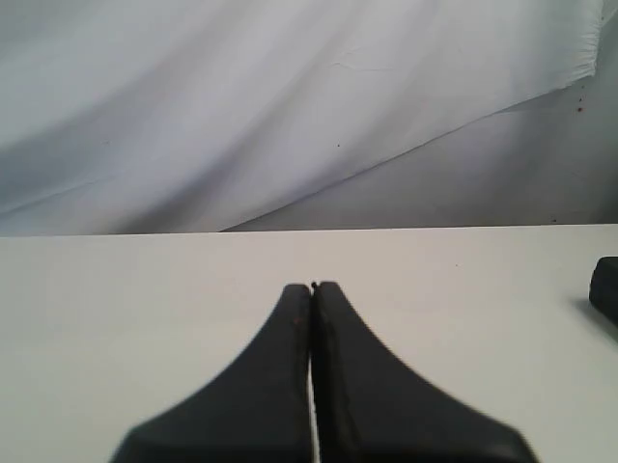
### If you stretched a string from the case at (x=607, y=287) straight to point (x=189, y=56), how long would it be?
691 millimetres

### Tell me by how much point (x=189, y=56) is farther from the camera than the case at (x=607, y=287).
328 millimetres

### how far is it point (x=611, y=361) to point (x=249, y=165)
644 millimetres

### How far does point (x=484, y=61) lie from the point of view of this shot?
950 millimetres

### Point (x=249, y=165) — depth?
906 millimetres

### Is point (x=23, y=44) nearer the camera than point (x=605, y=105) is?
yep

